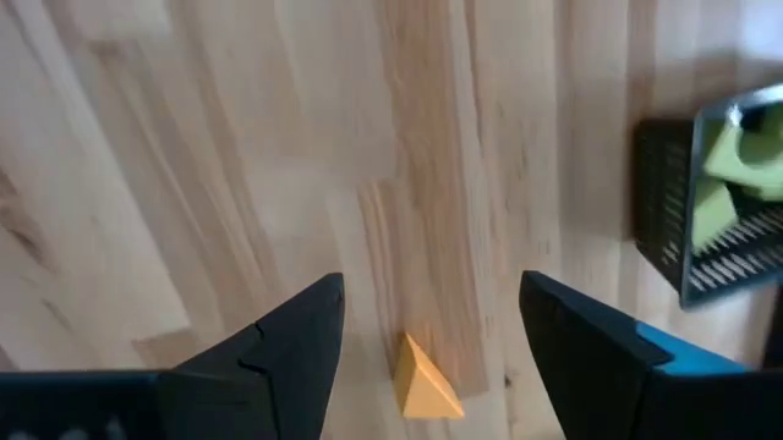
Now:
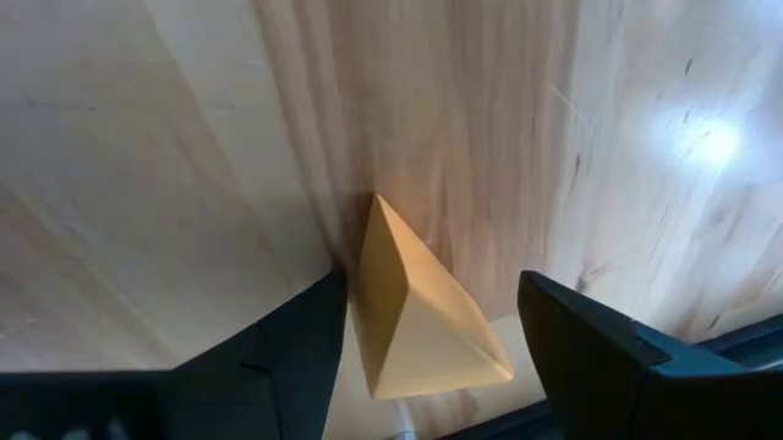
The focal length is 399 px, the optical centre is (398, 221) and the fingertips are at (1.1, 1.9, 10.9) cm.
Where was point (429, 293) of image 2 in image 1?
[426, 371]
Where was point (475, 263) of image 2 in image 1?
[449, 367]
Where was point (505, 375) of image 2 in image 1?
[461, 414]
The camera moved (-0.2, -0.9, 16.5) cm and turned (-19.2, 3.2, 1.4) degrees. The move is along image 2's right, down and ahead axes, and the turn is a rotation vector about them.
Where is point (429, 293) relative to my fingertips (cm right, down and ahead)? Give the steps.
Same point in image 1: (426, 371)
Lens distortion: small
With the camera's turn undone = (426, 371) rotated by (19.2, -3.2, -1.4) degrees = (404, 230)
Shift in y = 230 - 293 = -63 px
Pixels from centre = 230 - 221 = 9 px
Depth = (focal length * move down - pixels from centre * move ahead) / shift = (399 * (-0.9) - 9 * 16.5) / (-63) = (-359.1 - 148.5) / (-63) = -507.6 / (-63) = 8.1 cm
Right of the camera = (x - centre x) * depth / focal length = (429 - 398) * 8.1 / 399 = 0.6 cm
Down from the camera = (y - centre y) * depth / focal length = (293 - 221) * 8.1 / 399 = 1.5 cm
From the fingertips = (right, down, depth) - fingertips = (0.6, 1.5, 8.1) - (1.1, 1.9, 10.9) = (-0.5, -0.4, -2.8) cm
Would closing now pinch that exact spot? maybe
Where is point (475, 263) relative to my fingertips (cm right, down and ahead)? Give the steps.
Same point in image 1: (449, 367)
Lens distortion: small
With the camera's turn undone = (449, 367) rotated by (19.2, -3.2, -1.4) degrees = (426, 226)
Shift in x = 426 - 475 = -49 px
Pixels from centre = 426 - 398 = 28 px
Depth = (focal length * move right - pixels from centre * move ahead) / shift = (399 * (-0.2) - 28 * 16.5) / (-49) = (-79.8 - 462) / (-49) = -541.8 / (-49) = 11.1 cm
Right of the camera = (x - centre x) * depth / focal length = (475 - 398) * 11.1 / 399 = 2.1 cm
Down from the camera = (y - centre y) * depth / focal length = (263 - 221) * 11.1 / 399 = 1.2 cm
From the fingertips = (right, down, depth) - fingertips = (2.1, 1.2, 11.1) - (1.1, 1.9, 10.9) = (1.0, -0.7, 0.2) cm
Would closing now pinch that exact spot? yes
